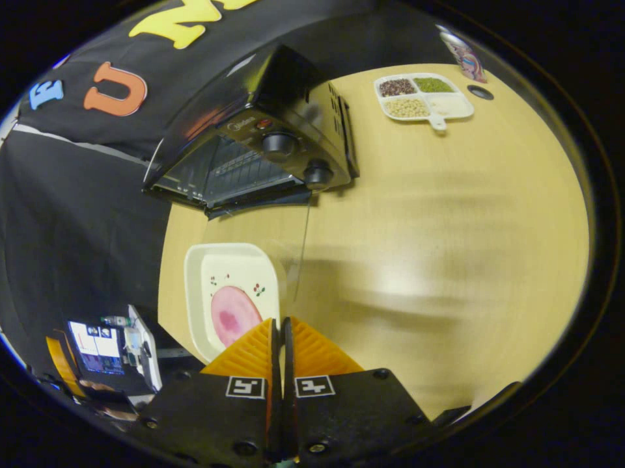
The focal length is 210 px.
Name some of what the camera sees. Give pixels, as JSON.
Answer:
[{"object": "pale wood-grain table", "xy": [446, 214]}, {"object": "lit screen", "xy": [96, 338]}]

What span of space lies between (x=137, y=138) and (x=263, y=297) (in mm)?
745

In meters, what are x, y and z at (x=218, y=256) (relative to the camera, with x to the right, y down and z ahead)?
(-0.089, 0.024, 0.182)

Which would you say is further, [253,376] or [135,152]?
[135,152]

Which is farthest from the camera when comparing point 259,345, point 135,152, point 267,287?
point 135,152

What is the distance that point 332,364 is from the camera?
0.08m

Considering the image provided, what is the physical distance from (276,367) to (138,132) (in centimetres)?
78.1

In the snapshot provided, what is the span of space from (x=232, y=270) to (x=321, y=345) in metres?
0.11

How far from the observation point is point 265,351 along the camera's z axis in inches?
3.59

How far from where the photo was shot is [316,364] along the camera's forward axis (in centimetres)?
8.0

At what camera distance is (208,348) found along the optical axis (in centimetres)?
17.3

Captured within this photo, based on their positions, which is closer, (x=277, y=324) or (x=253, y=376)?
(x=253, y=376)

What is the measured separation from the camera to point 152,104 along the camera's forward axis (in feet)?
1.13

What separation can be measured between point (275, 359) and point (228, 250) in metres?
0.11

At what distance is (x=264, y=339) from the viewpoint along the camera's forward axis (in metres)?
0.10

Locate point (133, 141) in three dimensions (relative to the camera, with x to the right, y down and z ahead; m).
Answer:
(-0.591, -0.378, 0.446)

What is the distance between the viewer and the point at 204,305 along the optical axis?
187mm

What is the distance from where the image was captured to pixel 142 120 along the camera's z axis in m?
0.38
